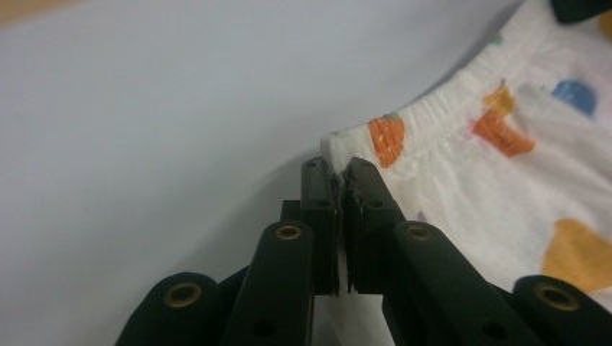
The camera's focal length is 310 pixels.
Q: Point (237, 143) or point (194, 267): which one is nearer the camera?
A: point (194, 267)
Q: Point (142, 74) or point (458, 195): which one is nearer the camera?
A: point (458, 195)
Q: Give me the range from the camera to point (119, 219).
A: 11.5 cm
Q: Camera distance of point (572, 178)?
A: 13.2 cm
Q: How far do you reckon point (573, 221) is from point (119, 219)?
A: 17.4 cm
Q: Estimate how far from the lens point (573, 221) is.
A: 12.1 cm
